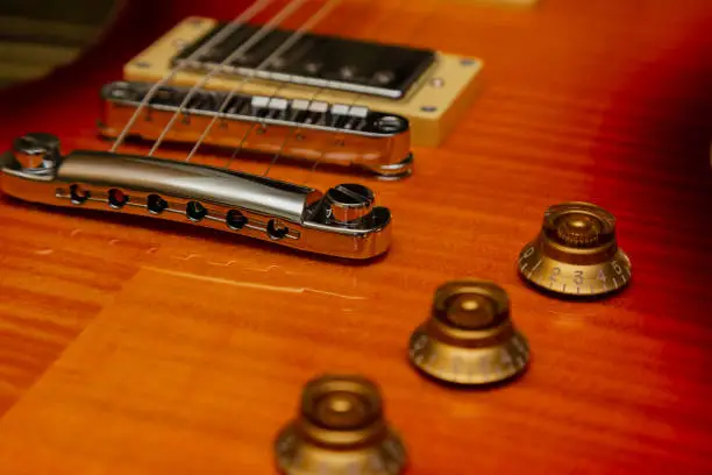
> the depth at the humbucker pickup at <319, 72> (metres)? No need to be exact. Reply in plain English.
In camera coordinates, the humbucker pickup at <319, 72> has a depth of 0.51 metres.
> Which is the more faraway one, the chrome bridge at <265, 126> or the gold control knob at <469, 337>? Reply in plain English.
Of the two, the chrome bridge at <265, 126> and the gold control knob at <469, 337>, the farther is the chrome bridge.
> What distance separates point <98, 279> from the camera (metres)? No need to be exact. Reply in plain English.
The camera is separated from point <98, 279> by 0.43 metres.
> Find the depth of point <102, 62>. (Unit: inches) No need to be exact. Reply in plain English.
The distance between the lens and point <102, 62> is 22 inches.
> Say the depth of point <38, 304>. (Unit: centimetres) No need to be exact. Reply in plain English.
In this image, the depth of point <38, 304> is roughly 42 centimetres.
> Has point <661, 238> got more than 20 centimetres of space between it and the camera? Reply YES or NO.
YES
